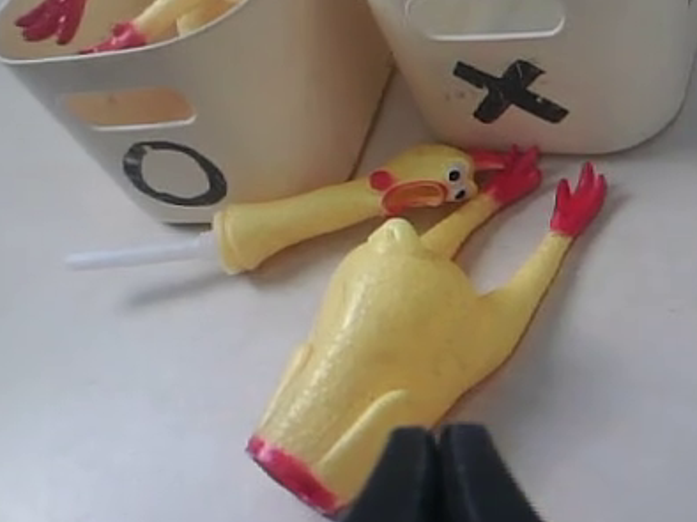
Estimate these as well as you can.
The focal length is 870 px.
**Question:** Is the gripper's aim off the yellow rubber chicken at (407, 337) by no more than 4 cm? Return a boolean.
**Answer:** False

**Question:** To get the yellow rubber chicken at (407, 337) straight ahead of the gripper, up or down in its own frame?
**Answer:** Down.

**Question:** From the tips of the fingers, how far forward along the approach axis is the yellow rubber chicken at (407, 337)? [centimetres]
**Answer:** About 23.0 cm.

